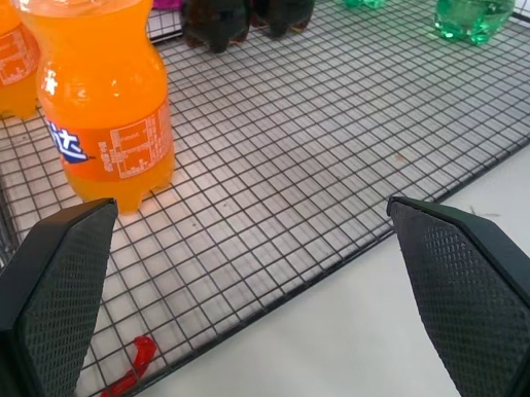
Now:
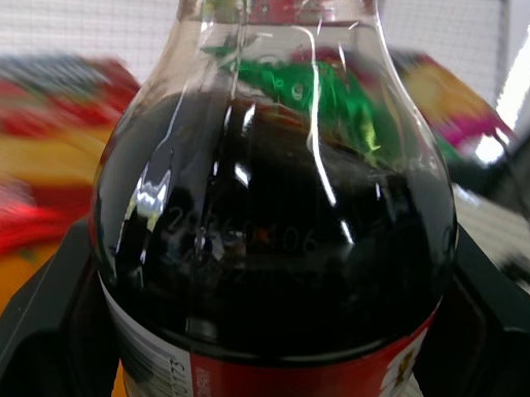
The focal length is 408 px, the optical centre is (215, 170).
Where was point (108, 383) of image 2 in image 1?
on the gripper
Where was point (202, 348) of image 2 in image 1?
moved
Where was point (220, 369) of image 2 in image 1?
moved
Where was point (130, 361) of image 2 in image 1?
on the gripper
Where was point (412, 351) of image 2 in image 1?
on the gripper
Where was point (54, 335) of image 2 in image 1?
moved
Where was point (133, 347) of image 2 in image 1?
on the gripper
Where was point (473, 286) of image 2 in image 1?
on the gripper
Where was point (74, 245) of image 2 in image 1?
on the gripper
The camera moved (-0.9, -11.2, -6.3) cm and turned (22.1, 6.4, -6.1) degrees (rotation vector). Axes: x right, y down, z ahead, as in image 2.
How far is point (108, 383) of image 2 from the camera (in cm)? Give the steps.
Same point in image 1: it moves with the camera, so can't triangulate
Estimated depth ≈ 7.3 cm
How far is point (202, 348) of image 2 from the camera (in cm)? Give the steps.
Same point in image 1: it moved, so can't triangulate
Estimated depth ≈ 5.4 cm
